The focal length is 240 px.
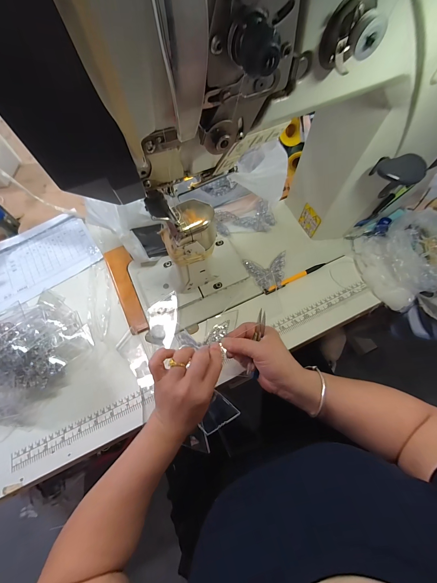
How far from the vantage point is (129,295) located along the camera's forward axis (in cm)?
47.3

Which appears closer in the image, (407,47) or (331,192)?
(407,47)

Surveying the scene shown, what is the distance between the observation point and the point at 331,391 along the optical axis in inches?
12.56

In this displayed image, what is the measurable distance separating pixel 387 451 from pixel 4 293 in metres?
0.721

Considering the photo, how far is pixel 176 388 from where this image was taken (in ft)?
0.933

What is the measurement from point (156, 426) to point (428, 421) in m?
0.339

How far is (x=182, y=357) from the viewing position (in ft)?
0.963

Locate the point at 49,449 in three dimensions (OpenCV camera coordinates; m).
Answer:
(-0.251, 0.235, 0.364)

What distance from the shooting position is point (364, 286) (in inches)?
18.05

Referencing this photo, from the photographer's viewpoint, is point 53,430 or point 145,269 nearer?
point 53,430

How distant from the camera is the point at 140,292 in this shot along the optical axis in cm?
47.0

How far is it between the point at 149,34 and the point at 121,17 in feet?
0.048

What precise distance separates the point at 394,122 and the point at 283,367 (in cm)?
32.0

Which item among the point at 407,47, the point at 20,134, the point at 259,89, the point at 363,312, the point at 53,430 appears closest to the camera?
the point at 20,134

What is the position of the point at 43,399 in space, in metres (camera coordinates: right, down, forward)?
(-0.284, 0.175, 0.396)

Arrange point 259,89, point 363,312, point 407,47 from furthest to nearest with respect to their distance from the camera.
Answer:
1. point 363,312
2. point 407,47
3. point 259,89

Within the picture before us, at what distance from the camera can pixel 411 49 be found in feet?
0.658

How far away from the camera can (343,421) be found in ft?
1.041

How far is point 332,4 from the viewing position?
15.0 centimetres

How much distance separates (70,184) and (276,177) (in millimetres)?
419

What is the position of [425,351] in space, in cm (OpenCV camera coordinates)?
(96.8, 27.9, 114.8)

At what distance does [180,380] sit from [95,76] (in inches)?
10.63

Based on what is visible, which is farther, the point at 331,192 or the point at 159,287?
the point at 159,287
